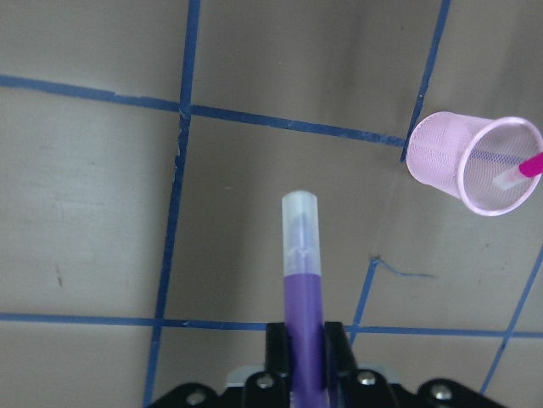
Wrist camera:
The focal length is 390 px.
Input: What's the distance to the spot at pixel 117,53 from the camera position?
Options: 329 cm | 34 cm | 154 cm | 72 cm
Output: 34 cm
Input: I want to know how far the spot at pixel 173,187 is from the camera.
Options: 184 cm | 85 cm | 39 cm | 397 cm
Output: 39 cm
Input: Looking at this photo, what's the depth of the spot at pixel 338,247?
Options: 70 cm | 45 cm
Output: 45 cm
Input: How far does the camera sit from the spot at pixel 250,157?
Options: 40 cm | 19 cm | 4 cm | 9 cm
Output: 40 cm
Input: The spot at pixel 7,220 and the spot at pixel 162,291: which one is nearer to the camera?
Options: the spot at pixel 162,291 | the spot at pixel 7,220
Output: the spot at pixel 7,220
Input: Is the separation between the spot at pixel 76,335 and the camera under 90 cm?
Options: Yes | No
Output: Yes
